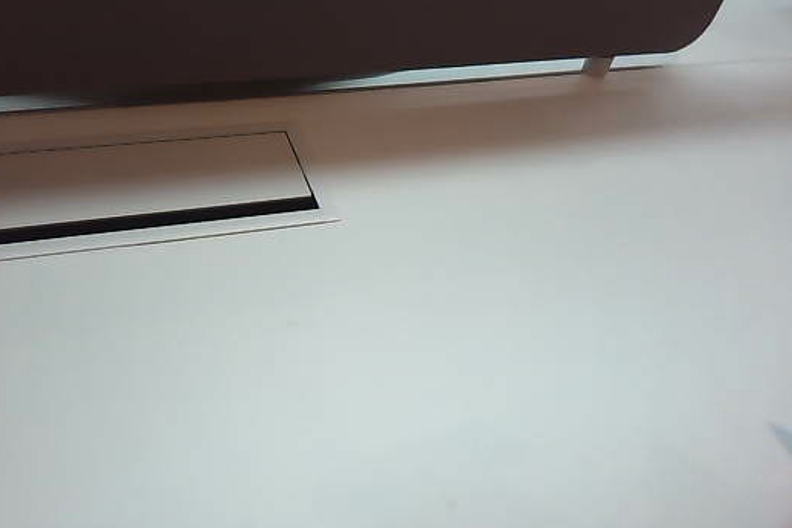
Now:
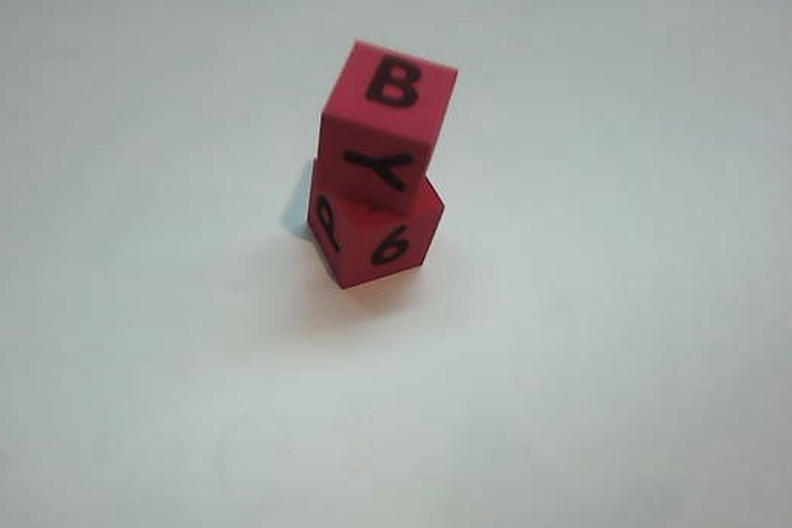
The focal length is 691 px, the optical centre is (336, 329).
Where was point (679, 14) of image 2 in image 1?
[755, 309]
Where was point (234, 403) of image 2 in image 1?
out of view
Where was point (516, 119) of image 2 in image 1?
[599, 460]
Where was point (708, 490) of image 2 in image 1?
out of view
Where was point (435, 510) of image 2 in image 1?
out of view
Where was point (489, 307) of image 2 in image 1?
out of view
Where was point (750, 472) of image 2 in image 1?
out of view
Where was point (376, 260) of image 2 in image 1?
out of view
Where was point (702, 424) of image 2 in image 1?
out of view
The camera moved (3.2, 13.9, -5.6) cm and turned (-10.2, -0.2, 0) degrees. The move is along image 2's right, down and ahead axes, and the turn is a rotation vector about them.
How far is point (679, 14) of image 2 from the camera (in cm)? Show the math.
In image 1: (755, 309)
Lens distortion: small
With the camera's turn undone = (755, 309) rotated by (10.2, 0.2, 0) degrees = (767, 184)
Disparity in y = 184 - 14 = 170 px
Pixels from centre = 184 - 329 = -145 px
Depth = (focal length * move down - pixels from centre * move ahead) / disparity = (691 * 13.9 - (-145) * (-5.6)) / 170 = (9604.9 - 812) / 170 = 8792.9 / 170 = 51.7 cm
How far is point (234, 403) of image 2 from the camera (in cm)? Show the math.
In image 1: out of view, so can't triangulate
Depth ~ 33.0 cm
